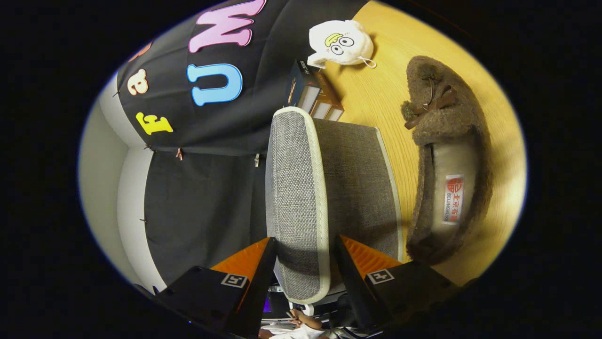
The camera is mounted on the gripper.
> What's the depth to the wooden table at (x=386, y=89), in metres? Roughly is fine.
0.21 metres.
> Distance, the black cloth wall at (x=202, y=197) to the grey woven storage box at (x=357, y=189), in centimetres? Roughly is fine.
119 centimetres.
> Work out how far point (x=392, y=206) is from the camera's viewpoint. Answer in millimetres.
194 millimetres.
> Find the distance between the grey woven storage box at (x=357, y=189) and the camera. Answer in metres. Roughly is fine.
0.18 metres.
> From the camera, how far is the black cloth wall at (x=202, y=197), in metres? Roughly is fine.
0.99 metres.
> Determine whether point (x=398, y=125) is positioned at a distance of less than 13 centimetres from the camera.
No.
